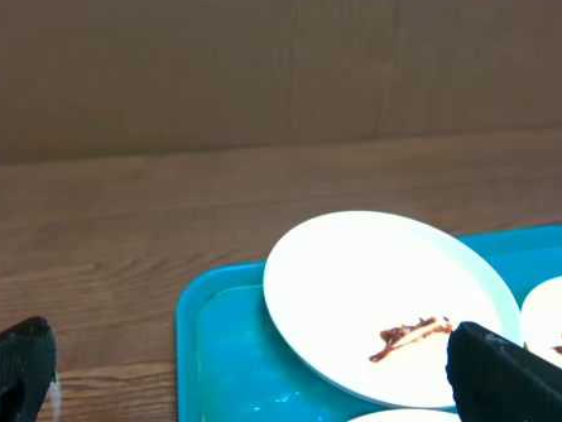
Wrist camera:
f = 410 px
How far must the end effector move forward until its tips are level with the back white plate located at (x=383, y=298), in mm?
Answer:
About 187 mm.
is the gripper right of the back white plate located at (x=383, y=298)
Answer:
No.
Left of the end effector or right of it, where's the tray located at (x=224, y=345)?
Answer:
Left.
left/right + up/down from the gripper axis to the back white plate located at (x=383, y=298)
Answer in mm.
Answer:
105 mm to the right, then 146 mm down.
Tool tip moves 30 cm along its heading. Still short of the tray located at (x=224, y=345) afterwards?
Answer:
No.
